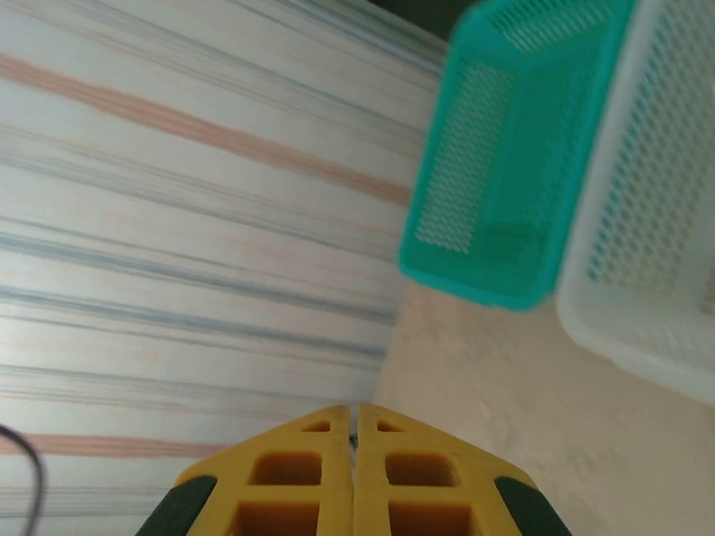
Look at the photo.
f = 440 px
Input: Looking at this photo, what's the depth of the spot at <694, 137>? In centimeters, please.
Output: 34.5 cm
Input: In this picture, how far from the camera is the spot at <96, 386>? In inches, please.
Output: 26.8 in
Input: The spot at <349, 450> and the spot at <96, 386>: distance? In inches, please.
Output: 29.4 in
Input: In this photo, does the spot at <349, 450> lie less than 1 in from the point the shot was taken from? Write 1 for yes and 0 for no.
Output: 0
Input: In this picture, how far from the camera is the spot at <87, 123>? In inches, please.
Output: 23.9 in
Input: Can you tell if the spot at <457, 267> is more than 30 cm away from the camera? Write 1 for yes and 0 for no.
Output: 1
